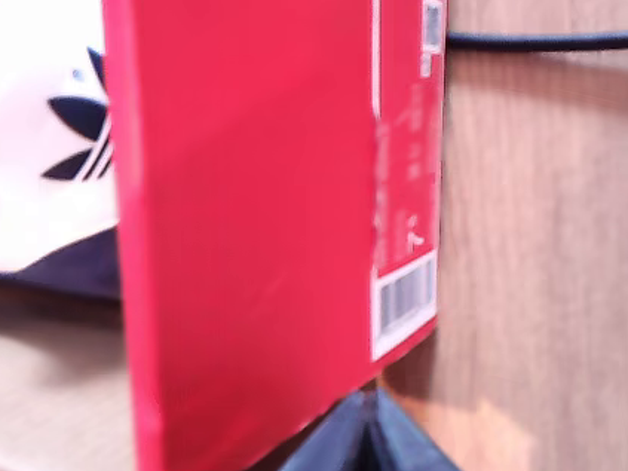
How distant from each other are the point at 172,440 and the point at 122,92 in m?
0.054

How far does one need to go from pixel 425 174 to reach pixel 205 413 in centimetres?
9.3

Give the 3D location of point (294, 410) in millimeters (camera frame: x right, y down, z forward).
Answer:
(-4, 36, 136)

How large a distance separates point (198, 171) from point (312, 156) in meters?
0.031

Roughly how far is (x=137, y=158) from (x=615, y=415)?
0.144 metres

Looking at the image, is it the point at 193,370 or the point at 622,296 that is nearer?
the point at 193,370

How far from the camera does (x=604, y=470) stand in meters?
0.178

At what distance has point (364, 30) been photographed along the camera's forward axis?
0.144 m

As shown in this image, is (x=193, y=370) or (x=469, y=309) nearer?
(x=193, y=370)

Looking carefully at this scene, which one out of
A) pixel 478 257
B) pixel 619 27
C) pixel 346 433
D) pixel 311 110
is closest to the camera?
pixel 346 433

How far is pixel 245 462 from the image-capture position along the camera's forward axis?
124 millimetres

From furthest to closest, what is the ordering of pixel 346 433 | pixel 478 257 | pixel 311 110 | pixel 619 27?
pixel 478 257 → pixel 619 27 → pixel 311 110 → pixel 346 433

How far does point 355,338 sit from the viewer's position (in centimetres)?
15.5

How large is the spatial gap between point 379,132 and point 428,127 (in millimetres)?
28

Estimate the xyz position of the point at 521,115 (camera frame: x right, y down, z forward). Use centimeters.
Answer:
(5.6, -3.2, 18.0)

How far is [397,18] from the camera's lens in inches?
6.15

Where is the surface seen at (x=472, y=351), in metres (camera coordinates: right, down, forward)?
(0.047, 0.034, 0.196)

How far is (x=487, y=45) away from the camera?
7.14 inches

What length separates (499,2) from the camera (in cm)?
18.1

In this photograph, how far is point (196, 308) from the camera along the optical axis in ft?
0.362

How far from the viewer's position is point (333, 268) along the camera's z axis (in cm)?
14.3

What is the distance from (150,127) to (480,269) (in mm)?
119
